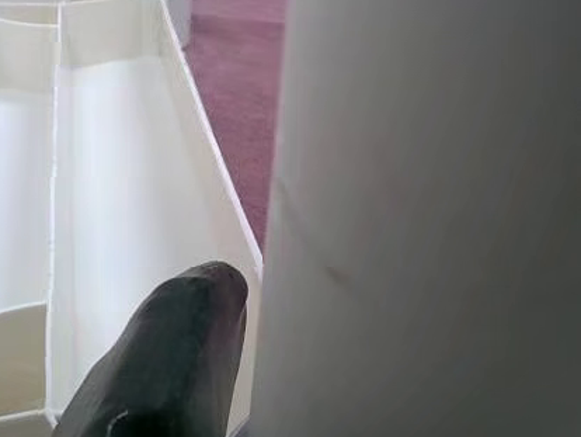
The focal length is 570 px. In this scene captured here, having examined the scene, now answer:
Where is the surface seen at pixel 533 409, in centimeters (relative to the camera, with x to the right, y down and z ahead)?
(2.8, 2.2, 6.3)

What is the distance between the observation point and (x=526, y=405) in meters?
0.06

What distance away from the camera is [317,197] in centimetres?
6.5

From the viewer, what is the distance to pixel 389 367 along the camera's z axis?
0.217 feet

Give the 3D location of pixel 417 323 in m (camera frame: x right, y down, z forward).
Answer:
(0.014, 0.012, 0.063)

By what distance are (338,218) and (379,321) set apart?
13mm

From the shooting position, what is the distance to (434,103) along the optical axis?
2.09 inches

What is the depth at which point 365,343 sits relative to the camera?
67mm

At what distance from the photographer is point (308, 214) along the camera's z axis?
0.07 m

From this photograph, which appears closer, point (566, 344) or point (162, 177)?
point (566, 344)

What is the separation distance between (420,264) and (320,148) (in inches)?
0.66

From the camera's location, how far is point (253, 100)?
12.05 inches

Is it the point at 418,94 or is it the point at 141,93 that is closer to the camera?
the point at 418,94

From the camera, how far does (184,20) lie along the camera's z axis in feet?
1.16

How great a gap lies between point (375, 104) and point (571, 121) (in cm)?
1.8

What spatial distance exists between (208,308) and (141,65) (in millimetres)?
263
